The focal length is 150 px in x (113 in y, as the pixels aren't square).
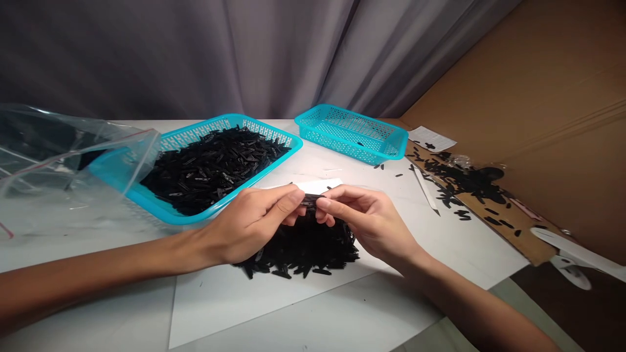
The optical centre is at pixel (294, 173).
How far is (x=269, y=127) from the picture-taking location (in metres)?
0.34

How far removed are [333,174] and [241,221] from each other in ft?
0.85

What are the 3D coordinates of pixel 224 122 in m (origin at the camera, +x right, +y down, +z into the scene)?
(-0.157, -0.151, 0.342)

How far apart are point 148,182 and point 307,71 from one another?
0.44 meters

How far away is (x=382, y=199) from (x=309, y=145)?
0.912 feet

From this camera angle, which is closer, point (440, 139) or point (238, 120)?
point (238, 120)

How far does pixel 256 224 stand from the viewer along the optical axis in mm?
129

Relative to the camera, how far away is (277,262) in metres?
0.21

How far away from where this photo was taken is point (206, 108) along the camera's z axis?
0.42 m

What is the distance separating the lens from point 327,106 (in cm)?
47.0

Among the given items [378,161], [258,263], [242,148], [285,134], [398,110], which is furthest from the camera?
[398,110]

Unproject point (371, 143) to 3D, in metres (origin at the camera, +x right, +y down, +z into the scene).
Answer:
(0.233, -0.117, 0.461)

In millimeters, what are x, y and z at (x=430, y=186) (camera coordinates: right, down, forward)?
(327, 44, 366)

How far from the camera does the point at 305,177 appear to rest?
0.33 m

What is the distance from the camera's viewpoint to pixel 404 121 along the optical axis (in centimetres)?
59.1

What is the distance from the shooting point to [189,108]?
1.340 feet

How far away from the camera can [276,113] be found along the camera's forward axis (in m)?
0.48

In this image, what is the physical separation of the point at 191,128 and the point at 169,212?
21.7cm

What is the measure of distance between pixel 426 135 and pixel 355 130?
252mm

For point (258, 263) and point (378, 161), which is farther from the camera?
point (378, 161)

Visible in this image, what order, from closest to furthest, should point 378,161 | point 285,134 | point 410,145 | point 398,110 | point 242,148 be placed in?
point 242,148 → point 285,134 → point 378,161 → point 410,145 → point 398,110

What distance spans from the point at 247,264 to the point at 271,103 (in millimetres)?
511
